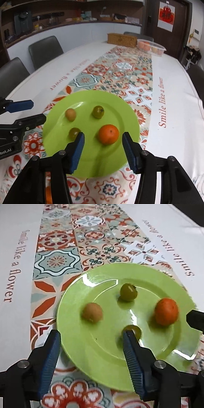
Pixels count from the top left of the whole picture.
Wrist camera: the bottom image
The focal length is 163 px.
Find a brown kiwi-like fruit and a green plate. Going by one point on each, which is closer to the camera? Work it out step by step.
Brown kiwi-like fruit: at (91, 312), depth ≈ 21.9 cm
Green plate: at (101, 358), depth ≈ 19.1 cm
Compare the depths: 19.1 < 21.9
Answer: green plate
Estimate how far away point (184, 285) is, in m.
0.289
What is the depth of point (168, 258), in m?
0.344
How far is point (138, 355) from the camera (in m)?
0.088
